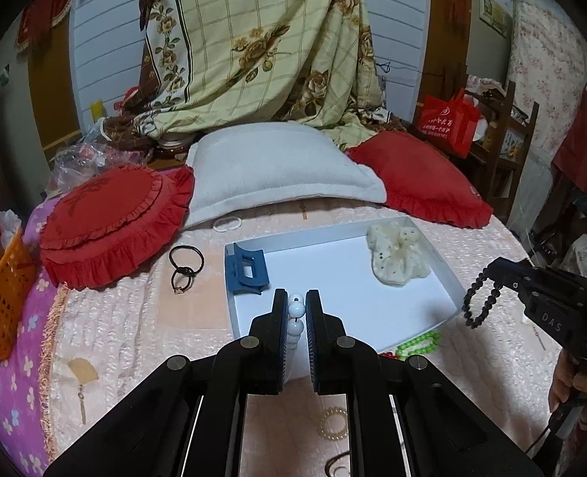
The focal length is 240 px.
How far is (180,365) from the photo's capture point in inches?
2.50

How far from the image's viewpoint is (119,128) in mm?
637

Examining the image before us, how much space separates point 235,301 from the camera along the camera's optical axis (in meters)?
0.313

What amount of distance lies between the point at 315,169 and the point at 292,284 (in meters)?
0.217

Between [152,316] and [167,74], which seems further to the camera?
[167,74]

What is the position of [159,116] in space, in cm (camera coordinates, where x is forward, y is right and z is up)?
(65.3, -46.9, 42.8)

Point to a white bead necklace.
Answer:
[295,308]

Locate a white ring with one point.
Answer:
(227, 223)

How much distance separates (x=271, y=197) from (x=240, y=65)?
2.101 feet

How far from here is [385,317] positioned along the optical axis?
0.987ft

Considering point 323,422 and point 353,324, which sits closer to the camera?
point 323,422

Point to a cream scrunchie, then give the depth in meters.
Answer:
(398,258), 0.343 meters

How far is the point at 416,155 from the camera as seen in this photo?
0.518 m

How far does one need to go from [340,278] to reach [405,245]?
0.419 ft

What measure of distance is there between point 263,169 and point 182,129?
0.466 m

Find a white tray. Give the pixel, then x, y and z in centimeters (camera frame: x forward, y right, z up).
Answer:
(449,281), at (32.8, 26.0, -7.1)

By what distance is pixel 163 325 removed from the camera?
0.891 ft

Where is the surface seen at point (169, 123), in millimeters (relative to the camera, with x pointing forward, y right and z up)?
(648, -419, 387)

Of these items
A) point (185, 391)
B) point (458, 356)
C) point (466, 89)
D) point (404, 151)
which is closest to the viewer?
point (185, 391)

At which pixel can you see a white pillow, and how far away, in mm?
[274, 171], 413 mm

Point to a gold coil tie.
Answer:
(333, 423)

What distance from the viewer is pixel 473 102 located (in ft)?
2.594

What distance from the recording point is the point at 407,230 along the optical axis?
0.379 m
